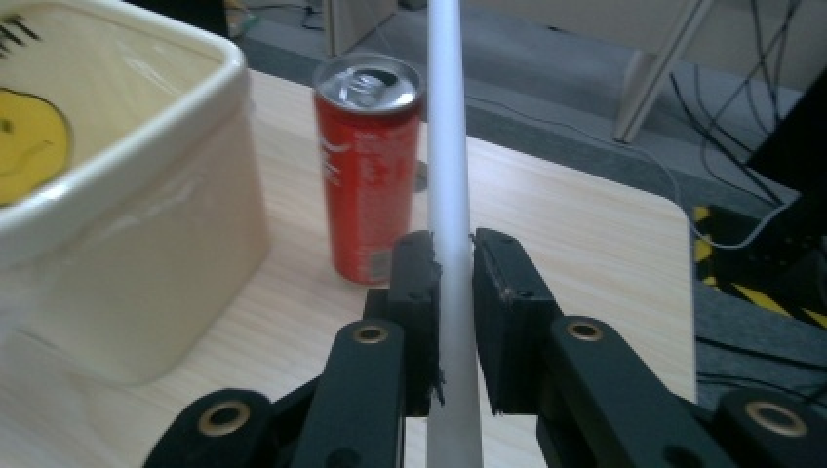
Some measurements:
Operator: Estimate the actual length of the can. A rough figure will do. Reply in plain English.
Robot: Looks like 15 cm.
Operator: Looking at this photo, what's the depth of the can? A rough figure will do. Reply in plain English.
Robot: 22 cm from the camera.
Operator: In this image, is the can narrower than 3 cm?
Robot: No
